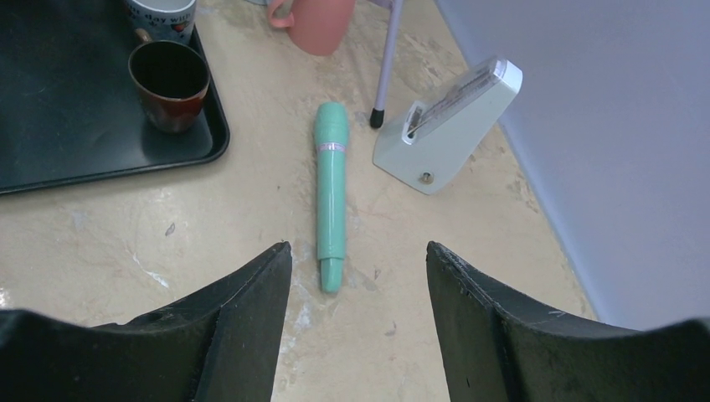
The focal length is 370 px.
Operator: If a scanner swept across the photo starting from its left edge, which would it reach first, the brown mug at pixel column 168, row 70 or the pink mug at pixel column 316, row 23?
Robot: the brown mug
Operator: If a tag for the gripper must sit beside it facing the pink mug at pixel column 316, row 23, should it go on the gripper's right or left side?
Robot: left
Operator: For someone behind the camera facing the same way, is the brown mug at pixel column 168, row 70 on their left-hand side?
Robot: yes
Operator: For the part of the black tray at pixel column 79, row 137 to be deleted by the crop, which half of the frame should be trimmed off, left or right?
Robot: left
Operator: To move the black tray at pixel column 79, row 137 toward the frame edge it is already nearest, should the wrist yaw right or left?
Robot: right
